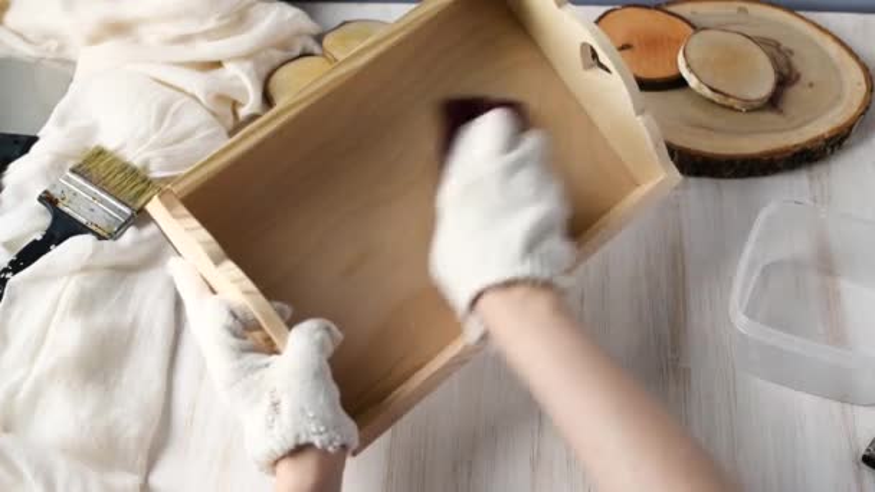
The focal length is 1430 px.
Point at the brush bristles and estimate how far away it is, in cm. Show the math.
Position in the image: (117, 177)
Opposite edges: (82, 158), (153, 196)
Size in pixels = sqrt((153 - 82)^2 + (196 - 158)^2) = 81 px
Actual size: about 6.5 cm
Depth = focal length * actual size / size in pixels = 1430 * 6.5 / 81 = 114.8 cm
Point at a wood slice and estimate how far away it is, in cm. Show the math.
Position in the image: (728, 68)
Opposite edges: (684, 46), (773, 91)
Size in pixels = sqrt((773 - 684)^2 + (91 - 46)^2) = 100 px
Actual size: about 8.4 cm
Depth = focal length * actual size / size in pixels = 1430 * 8.4 / 100 = 120.1 cm
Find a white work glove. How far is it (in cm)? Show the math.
Position in the image: (497, 215)
Opposite edges: (477, 341), (511, 111)
Size in pixels = sqrt((511 - 477)^2 + (341 - 111)^2) = 232 px
Actual size: about 16.5 cm
Depth = focal length * actual size / size in pixels = 1430 * 16.5 / 232 = 101.7 cm
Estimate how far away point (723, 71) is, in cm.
119.9
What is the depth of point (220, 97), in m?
1.24
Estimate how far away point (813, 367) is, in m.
1.06
